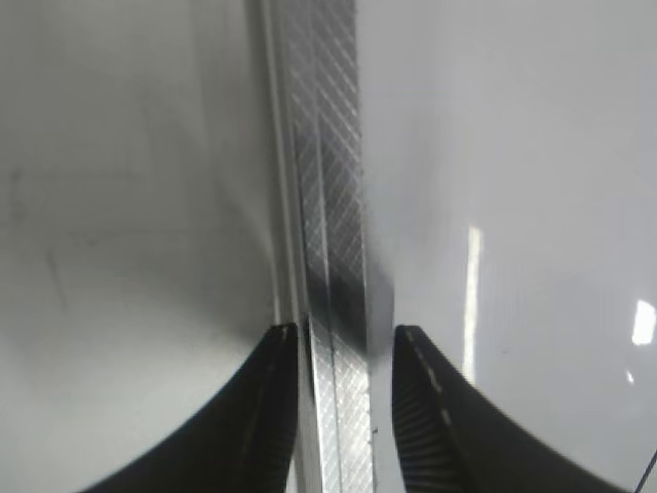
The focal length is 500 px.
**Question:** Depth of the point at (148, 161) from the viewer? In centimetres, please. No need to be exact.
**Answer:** Looks like 10 centimetres.

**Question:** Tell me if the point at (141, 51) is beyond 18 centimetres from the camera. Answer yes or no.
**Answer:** no

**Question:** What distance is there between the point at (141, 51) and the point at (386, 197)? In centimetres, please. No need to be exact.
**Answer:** About 6 centimetres apart.

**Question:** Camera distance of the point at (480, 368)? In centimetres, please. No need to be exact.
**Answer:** The depth is 15 centimetres.

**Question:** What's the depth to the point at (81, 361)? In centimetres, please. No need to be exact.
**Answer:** 11 centimetres from the camera.

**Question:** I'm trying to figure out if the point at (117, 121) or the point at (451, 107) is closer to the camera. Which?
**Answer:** The point at (117, 121) is the nearer one.

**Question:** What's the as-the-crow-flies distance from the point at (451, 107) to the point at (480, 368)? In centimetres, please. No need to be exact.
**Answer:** roughly 8 centimetres

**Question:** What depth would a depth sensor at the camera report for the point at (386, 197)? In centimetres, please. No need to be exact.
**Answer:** Roughly 12 centimetres.

